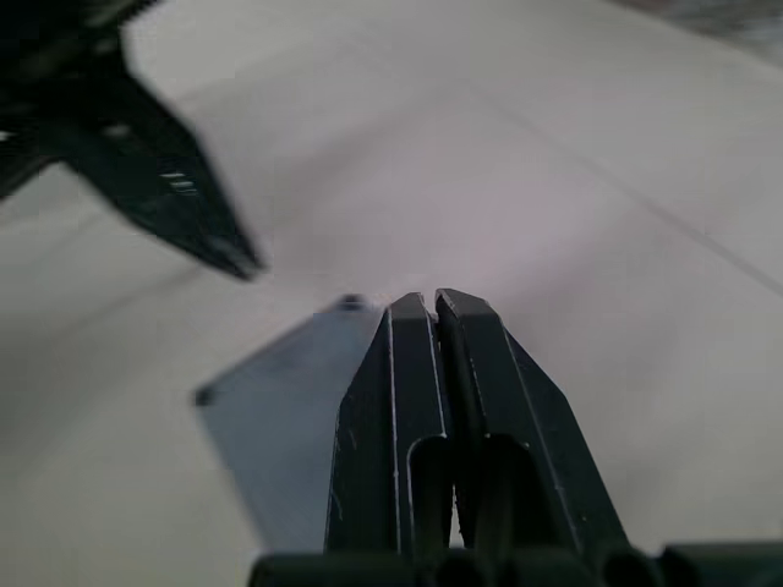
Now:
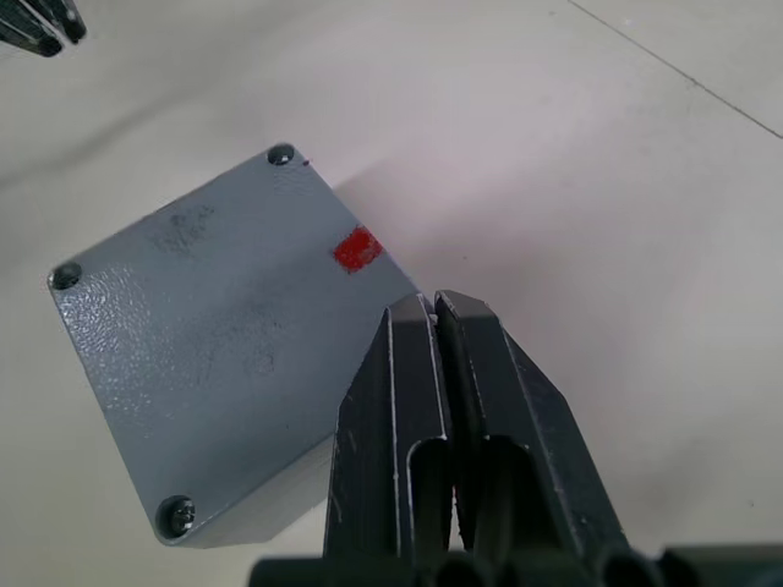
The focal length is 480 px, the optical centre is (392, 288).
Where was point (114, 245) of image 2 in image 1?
[245, 377]
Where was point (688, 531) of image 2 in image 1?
out of view
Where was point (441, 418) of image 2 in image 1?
on the gripper
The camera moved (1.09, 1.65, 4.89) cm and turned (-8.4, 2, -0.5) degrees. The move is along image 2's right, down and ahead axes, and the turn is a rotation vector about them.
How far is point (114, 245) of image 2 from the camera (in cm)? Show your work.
In image 1: (245, 377)
Lens distortion: small
Without the rotation = (245, 377) rotated by (8.4, -2, 0.5) degrees = (229, 305)
Parallax in x = 229 - 114 = 115 px
Pixels from centre = 229 - 392 = -163 px
Depth = (focal length · move right - pixels from centre · move ahead) / parallax = (480 · 1.09 - (-163) · 4.89) / 115 = (523.2 - (-797.07)) / 115 = 1320.27 / 115 = 11.5 cm
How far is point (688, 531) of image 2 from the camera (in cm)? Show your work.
In image 1: out of view, so can't triangulate
Estimated depth ≈ 11.2 cm
